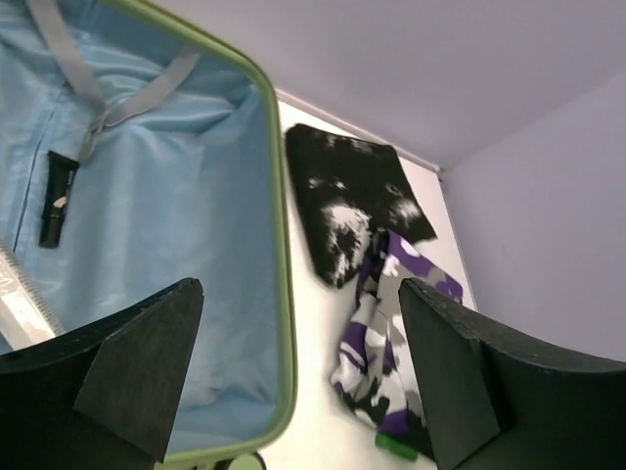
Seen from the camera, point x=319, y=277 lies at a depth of 55.5 centimetres.
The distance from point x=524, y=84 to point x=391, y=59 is 29.4 centimetres.
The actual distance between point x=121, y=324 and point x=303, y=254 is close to 46.0 centimetres.
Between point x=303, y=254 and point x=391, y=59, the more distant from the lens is point x=391, y=59.
